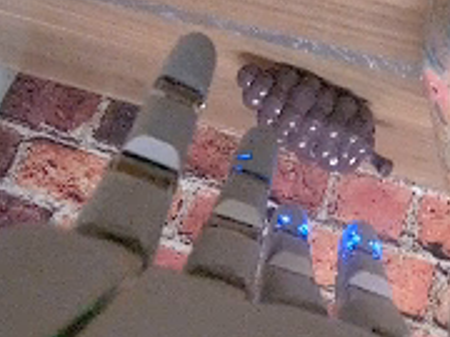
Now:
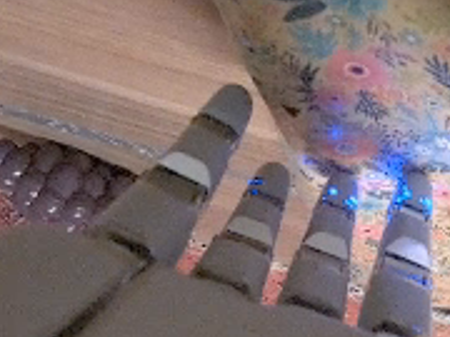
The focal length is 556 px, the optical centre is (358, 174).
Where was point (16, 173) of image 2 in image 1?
[262, 93]
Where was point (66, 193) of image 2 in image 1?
[303, 109]
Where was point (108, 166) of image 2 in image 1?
[330, 85]
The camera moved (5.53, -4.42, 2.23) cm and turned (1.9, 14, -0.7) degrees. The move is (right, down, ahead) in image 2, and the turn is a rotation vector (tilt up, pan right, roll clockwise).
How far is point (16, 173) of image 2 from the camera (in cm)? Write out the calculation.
Match in image 1: (262, 93)
Lens distortion: small, but non-square pixels can throw off triangulation
Estimated depth ~ 37.0 cm
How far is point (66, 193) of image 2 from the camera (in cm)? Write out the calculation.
Match in image 1: (303, 109)
Lens distortion: small, but non-square pixels can throw off triangulation
Estimated depth ~ 37.2 cm
